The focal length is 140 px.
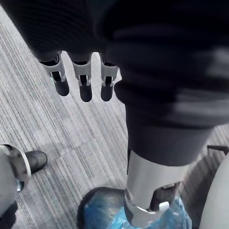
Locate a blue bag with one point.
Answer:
(109, 217)

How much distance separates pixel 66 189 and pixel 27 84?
35.6 centimetres

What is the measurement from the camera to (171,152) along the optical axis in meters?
0.07

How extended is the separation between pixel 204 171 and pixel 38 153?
85.1cm

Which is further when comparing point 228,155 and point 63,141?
point 228,155

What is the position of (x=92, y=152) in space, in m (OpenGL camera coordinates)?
(-0.080, -0.136, -0.510)

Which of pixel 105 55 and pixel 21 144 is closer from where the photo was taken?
pixel 105 55

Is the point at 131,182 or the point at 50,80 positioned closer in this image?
the point at 131,182

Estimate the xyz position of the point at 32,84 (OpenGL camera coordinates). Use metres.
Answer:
(-0.268, 0.097, -0.472)

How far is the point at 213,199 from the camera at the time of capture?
55.3cm

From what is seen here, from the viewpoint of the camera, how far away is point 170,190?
82 mm

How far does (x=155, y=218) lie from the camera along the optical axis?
0.10 meters

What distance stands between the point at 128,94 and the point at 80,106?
487mm

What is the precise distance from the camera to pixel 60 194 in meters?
0.43

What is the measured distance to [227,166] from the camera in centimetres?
63.4

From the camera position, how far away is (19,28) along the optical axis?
6.6 centimetres

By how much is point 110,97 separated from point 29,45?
100 millimetres

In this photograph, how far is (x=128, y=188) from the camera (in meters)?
0.09
